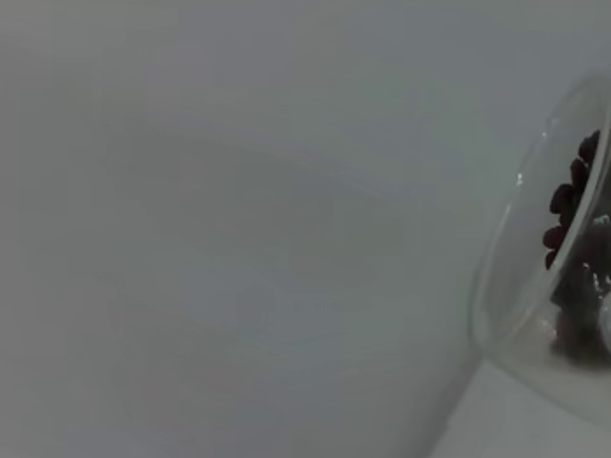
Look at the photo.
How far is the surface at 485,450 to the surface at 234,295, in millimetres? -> Estimated: 180 millimetres.
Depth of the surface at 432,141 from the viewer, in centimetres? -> I'd estimate 56.7 centimetres.
